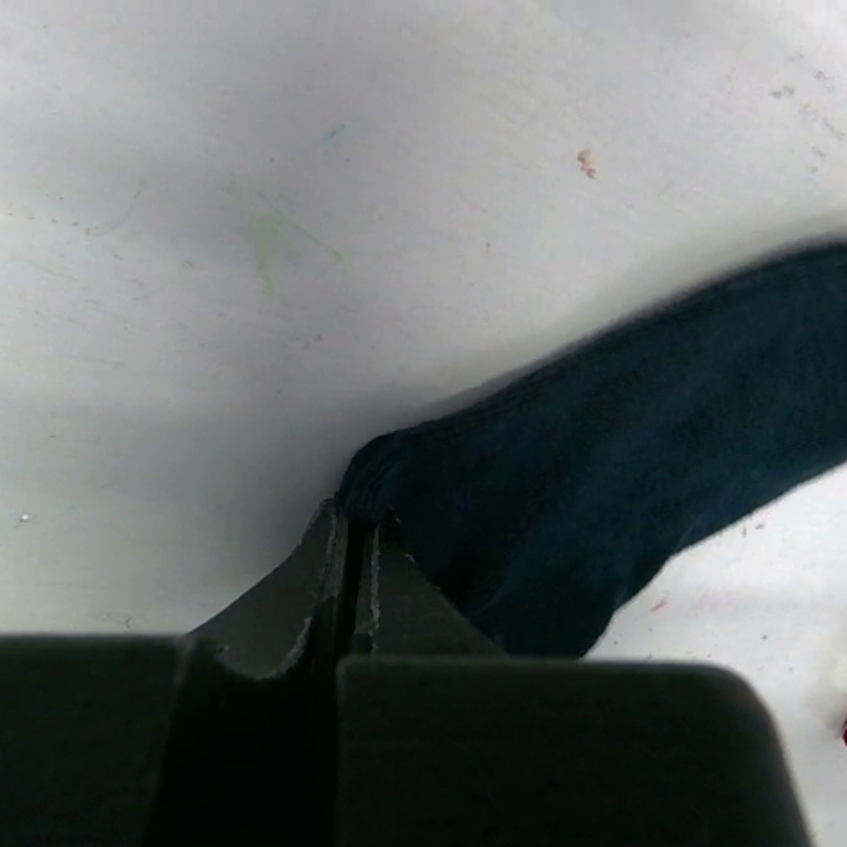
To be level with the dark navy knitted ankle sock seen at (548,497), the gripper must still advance 1.3 centimetres.
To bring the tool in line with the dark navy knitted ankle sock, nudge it right.
